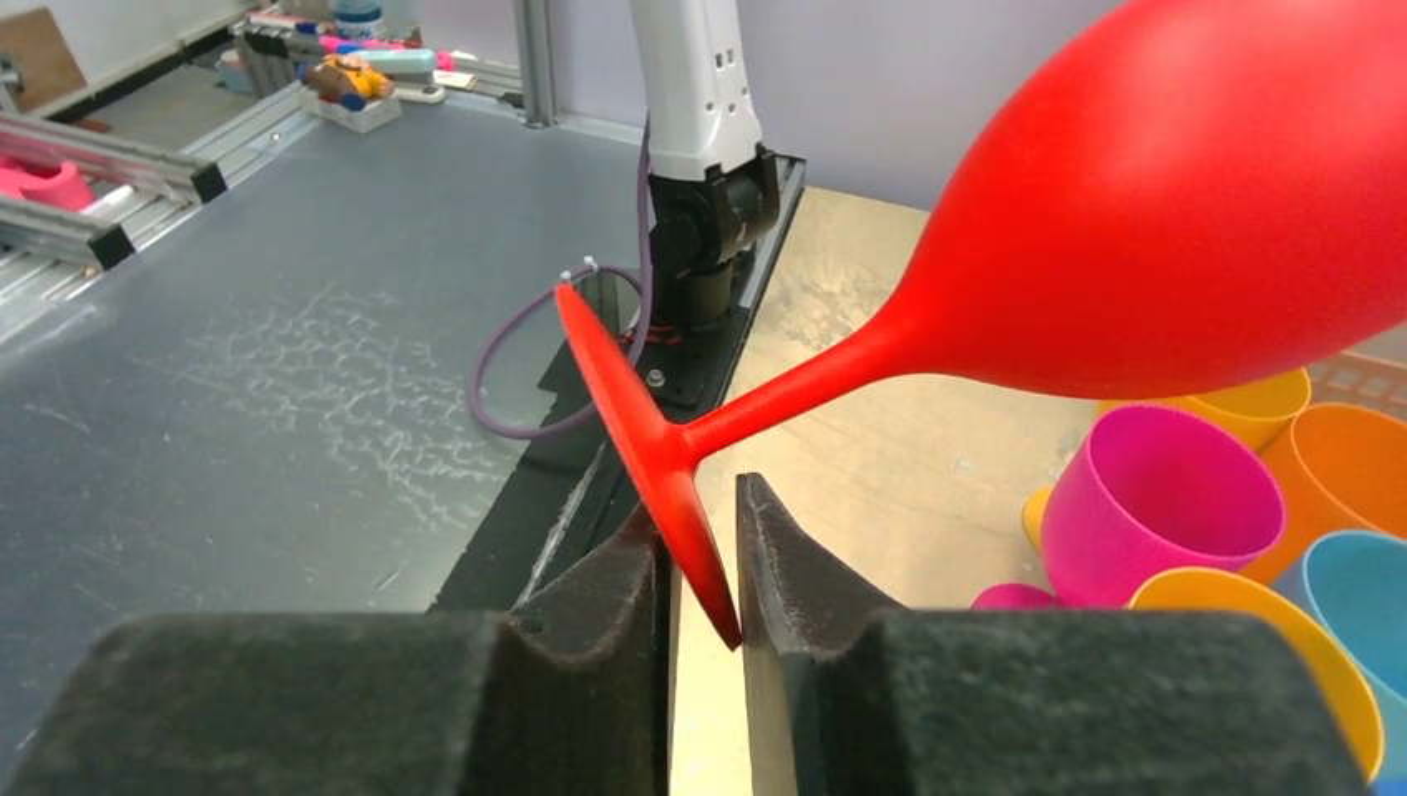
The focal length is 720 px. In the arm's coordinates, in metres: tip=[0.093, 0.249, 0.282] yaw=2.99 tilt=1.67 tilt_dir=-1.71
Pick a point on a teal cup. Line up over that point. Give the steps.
Teal cup: pixel (1346, 581)
Spot straight below the gripper: below the image
Error right in the image ≈ 0.281 m
Error up in the image ≈ 0.067 m
Image right, in the arm's axes = (cos(yaw), sin(yaw)) = (cos(2.99), sin(2.99)) = (-0.989, 0.151)
Image up, in the arm's axes = (-sin(yaw), cos(yaw)) = (-0.151, -0.989)
Move = error right × image right + error up × image up = 0.281 × (-0.989, 0.151) + 0.067 × (-0.151, -0.989) = (-0.288, -0.024) m
New position = tip + move = (0.093, 0.249) + (-0.288, -0.024) = (-0.195, 0.225) m
Length of the move = √((-0.288)² + (-0.024)²) = 0.289 m
Lined up already (within 0.02 m)? 0.289 ≥ 0.02, so no
